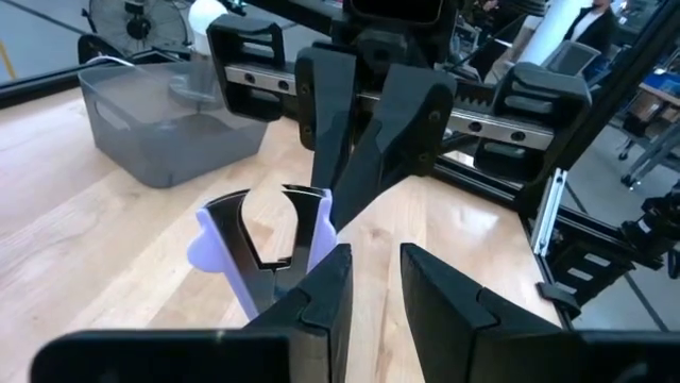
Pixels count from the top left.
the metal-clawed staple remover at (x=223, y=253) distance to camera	11 centimeters.
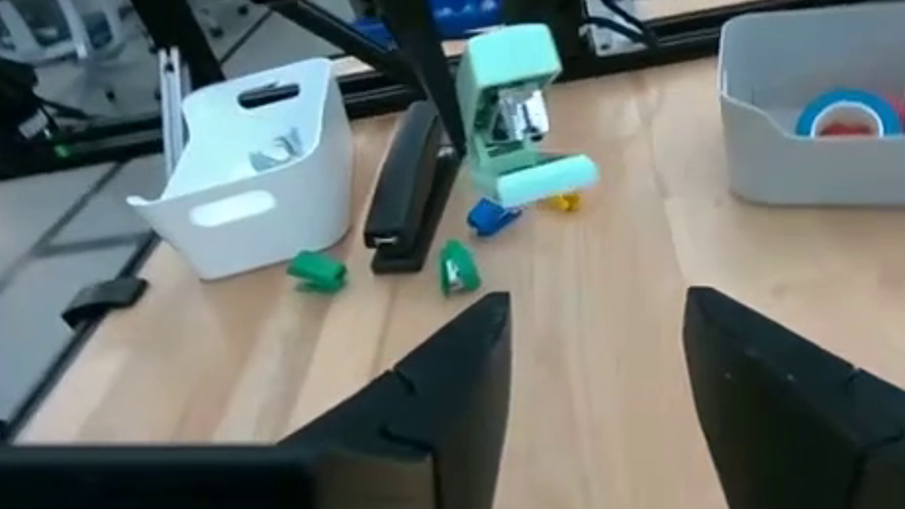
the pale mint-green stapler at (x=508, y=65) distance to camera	20 centimeters.
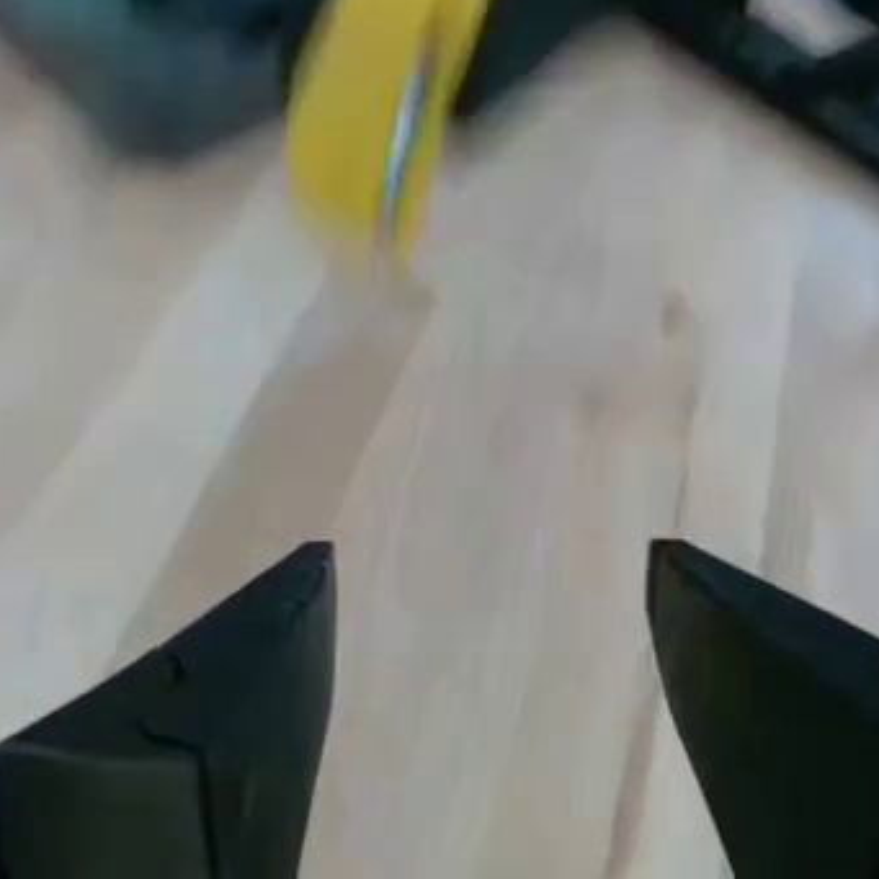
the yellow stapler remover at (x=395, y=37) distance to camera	8 centimeters.
